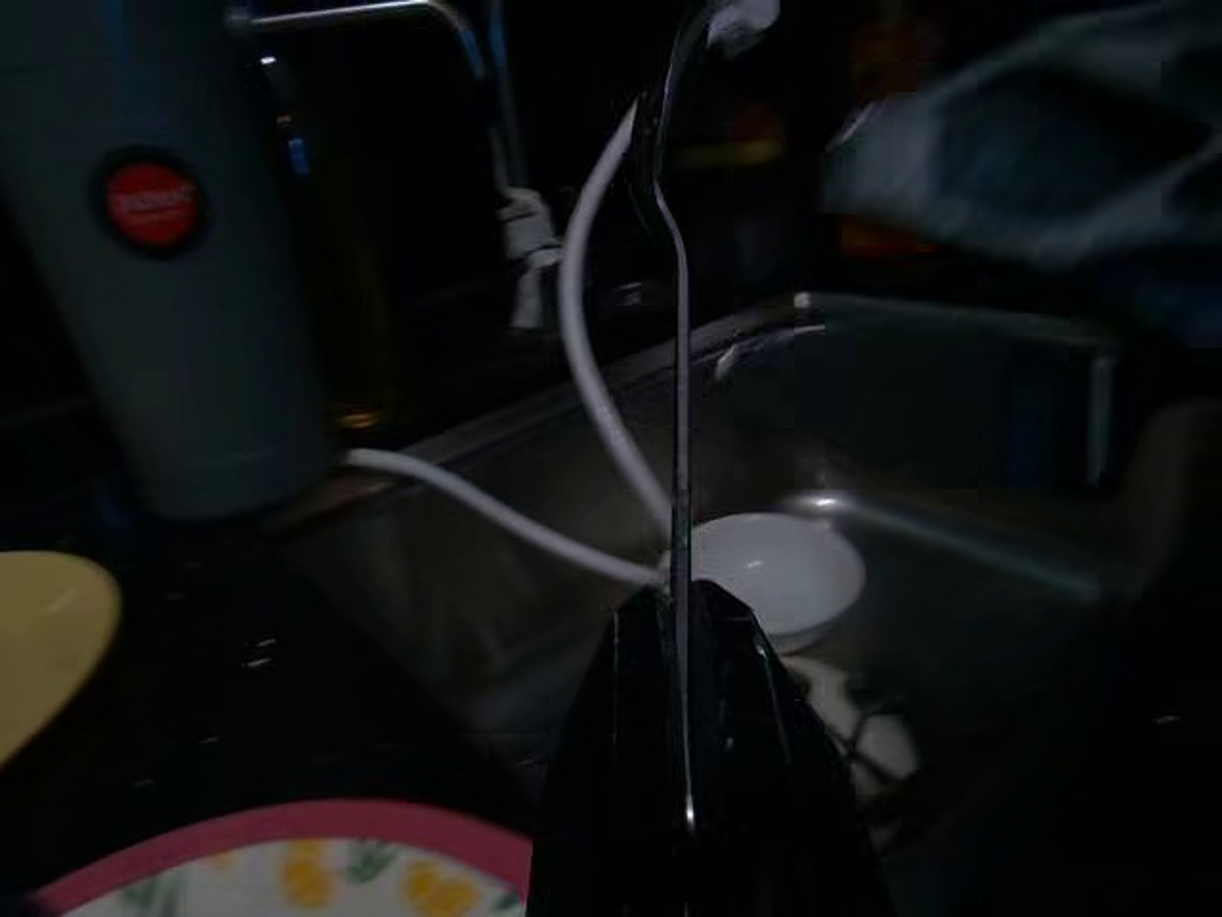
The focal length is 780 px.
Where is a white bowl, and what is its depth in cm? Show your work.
Location: (783, 564)
Edge pixels: (722, 517), (836, 616)
Size in pixels = √((836 − 722)² + (616 − 517)²) = 151 px
Physical size ≈ 12.0 cm
Distance from the camera = focal length × physical size / size in pixels = 780 × 12.0 / 151 = 62.0 cm
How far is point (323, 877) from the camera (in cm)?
18.9
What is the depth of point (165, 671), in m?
0.292
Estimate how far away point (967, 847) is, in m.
0.195
